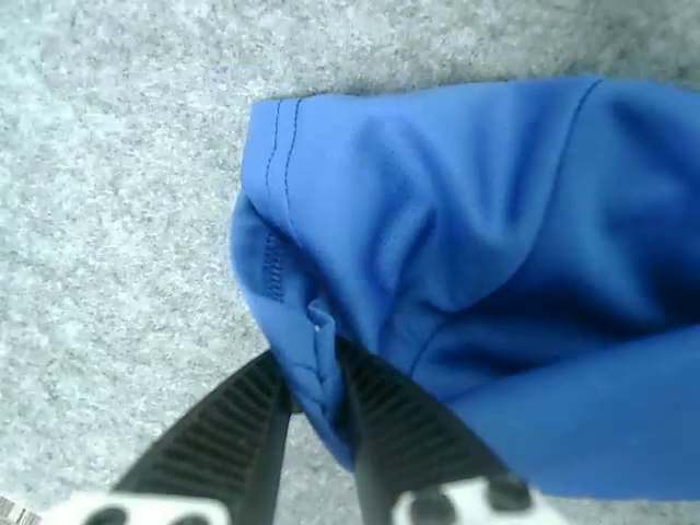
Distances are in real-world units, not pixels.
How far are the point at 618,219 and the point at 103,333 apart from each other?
0.565ft

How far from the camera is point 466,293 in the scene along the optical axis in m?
0.148

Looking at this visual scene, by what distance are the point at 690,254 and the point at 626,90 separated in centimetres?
4.9

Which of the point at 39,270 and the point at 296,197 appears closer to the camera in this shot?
the point at 296,197

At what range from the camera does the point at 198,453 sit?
3.50 inches

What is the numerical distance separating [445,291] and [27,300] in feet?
0.477

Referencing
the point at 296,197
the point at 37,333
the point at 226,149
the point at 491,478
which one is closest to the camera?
the point at 491,478

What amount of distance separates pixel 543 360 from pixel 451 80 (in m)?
0.088

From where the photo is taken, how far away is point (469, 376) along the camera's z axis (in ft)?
0.500

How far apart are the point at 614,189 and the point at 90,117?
159 mm

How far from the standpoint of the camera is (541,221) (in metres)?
0.139

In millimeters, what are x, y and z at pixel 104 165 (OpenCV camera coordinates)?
(-79, -32, 161)

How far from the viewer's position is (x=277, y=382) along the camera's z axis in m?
0.114

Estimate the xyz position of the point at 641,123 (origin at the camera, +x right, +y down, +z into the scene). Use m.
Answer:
(0.077, -0.037, 0.130)

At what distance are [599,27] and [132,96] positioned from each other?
5.58 inches

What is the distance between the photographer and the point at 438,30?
145mm

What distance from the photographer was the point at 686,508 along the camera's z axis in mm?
185

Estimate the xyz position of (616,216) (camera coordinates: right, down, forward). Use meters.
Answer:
(0.075, -0.013, 0.139)

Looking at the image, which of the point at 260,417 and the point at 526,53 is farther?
the point at 526,53

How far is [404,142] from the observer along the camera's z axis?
136mm

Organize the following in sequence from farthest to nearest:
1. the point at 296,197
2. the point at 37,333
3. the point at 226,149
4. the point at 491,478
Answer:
the point at 37,333
the point at 226,149
the point at 296,197
the point at 491,478

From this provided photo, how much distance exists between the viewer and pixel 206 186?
0.530 feet
